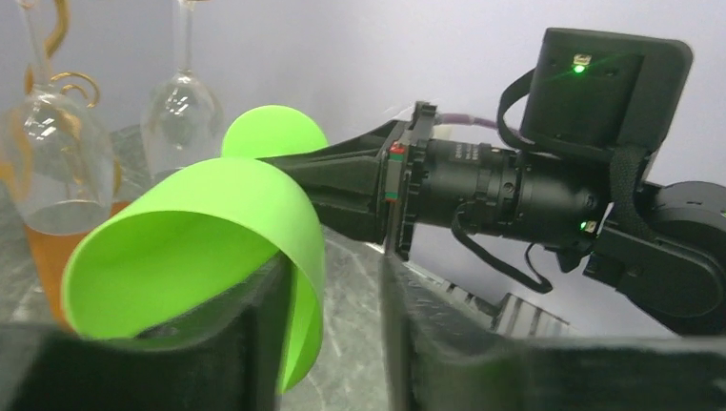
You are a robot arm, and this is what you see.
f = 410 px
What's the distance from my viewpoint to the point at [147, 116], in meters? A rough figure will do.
0.34
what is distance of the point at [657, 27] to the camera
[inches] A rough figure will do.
16
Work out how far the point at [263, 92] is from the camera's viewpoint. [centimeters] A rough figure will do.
69
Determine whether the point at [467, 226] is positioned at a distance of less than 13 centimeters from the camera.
No.
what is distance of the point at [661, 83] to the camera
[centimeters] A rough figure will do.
19
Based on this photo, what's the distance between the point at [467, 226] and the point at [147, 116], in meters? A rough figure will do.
0.28
